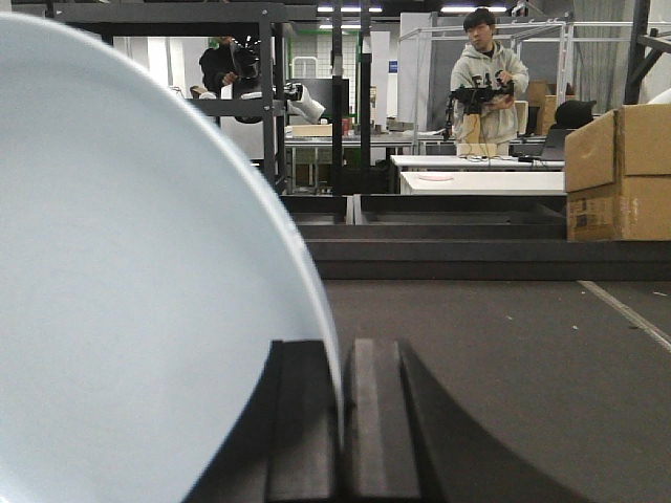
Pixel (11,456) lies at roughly 6 inches from the camera.
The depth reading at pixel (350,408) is 3 inches.
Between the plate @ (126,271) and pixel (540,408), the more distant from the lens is pixel (540,408).
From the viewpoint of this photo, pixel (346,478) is 3 inches away.
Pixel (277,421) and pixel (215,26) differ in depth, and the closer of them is pixel (277,421).
